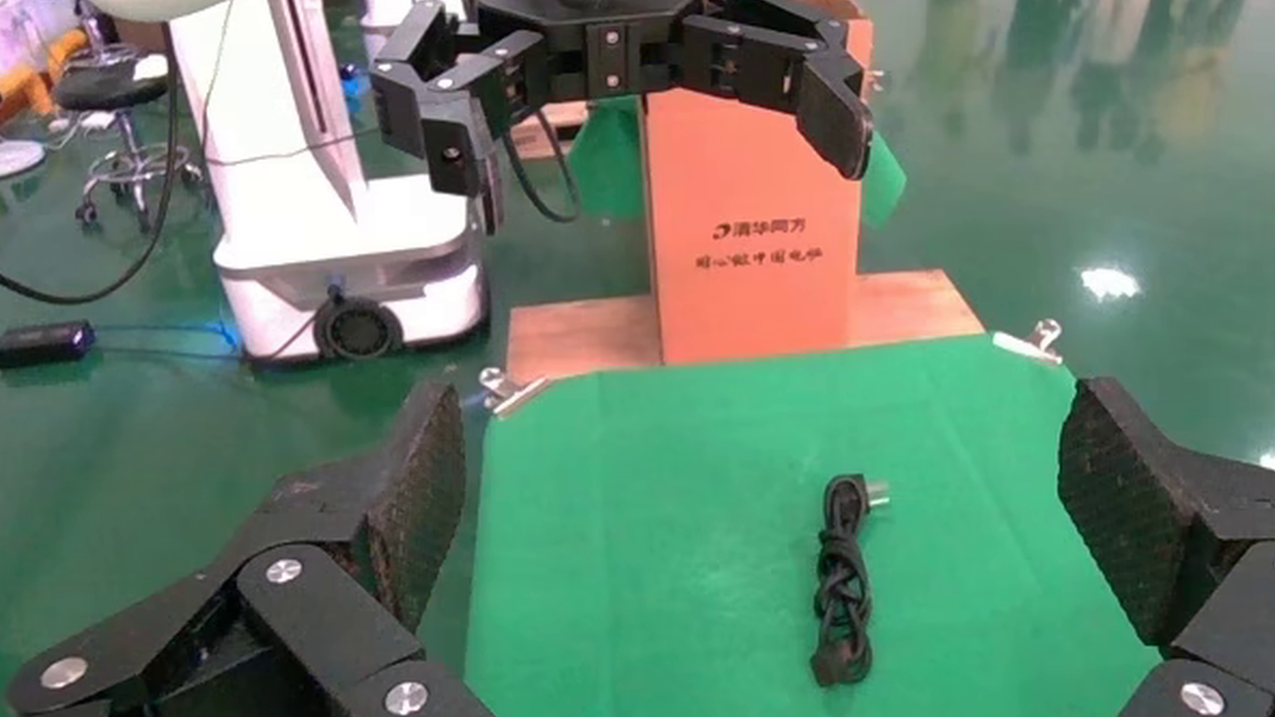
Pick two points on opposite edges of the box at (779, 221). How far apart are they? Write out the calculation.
Physical size: about 35.1 cm
Edges: (650, 228), (859, 218)
Apparent size = sqrt((859 - 650)^2 + (228 - 218)^2) = 209 px
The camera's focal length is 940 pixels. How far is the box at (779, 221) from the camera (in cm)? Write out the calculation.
Distance from the camera = focal length * physical size / apparent size = 940 * 35.1 / 209 = 157.9 cm
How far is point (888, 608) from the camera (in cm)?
66.9
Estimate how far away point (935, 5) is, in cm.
368.2
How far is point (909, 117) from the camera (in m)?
2.765
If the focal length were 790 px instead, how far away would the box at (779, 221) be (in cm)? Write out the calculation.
Distance from the camera = focal length * physical size / apparent size = 790 * 35.1 / 209 = 132.7 cm
